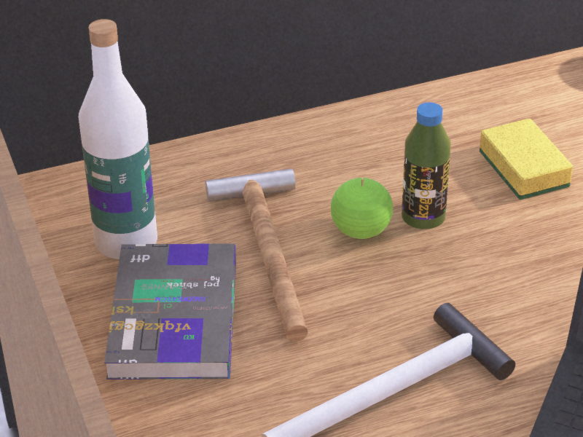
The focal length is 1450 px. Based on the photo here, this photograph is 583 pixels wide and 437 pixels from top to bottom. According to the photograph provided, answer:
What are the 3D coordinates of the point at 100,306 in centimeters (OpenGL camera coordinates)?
(-21.9, -10.2, -166.7)

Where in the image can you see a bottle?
(116, 151)

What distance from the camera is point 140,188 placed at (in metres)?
1.68

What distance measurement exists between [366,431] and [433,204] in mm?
345

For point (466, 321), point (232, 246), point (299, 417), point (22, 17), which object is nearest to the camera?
point (299, 417)

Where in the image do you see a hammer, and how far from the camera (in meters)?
[405, 375], 1.545 meters

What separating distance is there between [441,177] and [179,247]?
1.055ft

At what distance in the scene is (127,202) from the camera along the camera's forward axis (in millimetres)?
1677

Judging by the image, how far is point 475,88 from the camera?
78.72 inches

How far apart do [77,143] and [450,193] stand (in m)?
0.59

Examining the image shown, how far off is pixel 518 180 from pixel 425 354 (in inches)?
13.01

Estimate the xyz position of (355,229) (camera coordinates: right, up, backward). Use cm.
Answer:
(7.6, -1.3, -172.0)

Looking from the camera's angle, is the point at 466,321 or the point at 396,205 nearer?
the point at 466,321

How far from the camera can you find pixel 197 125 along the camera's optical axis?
216.0 centimetres

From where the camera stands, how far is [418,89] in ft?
6.56

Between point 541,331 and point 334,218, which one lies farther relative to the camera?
point 334,218

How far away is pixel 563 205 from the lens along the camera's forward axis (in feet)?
5.90

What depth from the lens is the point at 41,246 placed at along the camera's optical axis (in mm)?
1361

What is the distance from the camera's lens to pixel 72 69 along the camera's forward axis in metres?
2.02
